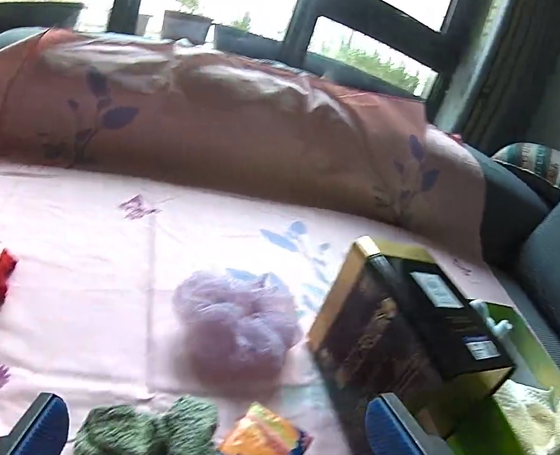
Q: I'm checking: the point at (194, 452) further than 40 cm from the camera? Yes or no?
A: no
